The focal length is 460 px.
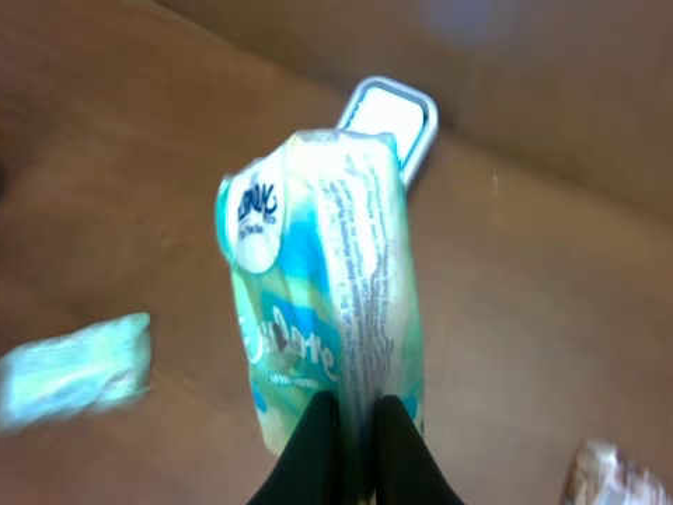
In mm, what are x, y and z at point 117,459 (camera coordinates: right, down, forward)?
(-193, 184, 417)

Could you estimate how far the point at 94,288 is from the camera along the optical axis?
48.2 cm

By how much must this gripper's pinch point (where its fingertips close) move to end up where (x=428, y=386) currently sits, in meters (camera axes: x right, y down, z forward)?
(0.078, 0.088, 0.316)

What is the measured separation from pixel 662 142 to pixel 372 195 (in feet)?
1.360

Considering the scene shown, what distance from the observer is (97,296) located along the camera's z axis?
1.569 feet

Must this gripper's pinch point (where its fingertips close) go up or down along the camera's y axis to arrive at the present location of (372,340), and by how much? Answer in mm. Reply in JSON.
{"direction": "up", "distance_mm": 17}

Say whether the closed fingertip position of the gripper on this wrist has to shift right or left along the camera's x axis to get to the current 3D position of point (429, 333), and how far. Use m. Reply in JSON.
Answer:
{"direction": "right", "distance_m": 0.083}

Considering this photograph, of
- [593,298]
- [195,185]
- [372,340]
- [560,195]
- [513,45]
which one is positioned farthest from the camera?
[195,185]

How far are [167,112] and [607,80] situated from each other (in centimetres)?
47.4

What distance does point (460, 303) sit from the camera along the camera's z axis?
0.437 metres

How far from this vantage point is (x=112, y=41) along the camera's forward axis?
0.617 metres

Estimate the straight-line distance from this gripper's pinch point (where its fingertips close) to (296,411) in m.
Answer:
0.020

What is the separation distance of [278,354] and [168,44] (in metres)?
0.615

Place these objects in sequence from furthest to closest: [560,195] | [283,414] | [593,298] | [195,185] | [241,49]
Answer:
1. [241,49]
2. [195,185]
3. [560,195]
4. [593,298]
5. [283,414]

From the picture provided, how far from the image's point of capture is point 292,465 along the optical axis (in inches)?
2.56

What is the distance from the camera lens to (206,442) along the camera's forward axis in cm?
41.4

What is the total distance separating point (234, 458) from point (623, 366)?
36.1cm

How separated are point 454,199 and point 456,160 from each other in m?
0.050

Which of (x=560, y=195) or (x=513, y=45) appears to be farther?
(x=560, y=195)

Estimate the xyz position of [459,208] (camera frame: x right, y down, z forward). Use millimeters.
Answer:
(131, -47, 475)

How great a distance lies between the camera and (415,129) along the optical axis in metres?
0.422

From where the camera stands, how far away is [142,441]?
42.0 centimetres

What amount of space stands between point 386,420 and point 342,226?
0.035 metres

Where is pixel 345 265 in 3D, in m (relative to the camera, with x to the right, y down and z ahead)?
(0.002, 0.003, 0.086)

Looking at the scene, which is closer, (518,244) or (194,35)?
(518,244)

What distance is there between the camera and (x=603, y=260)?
438 mm
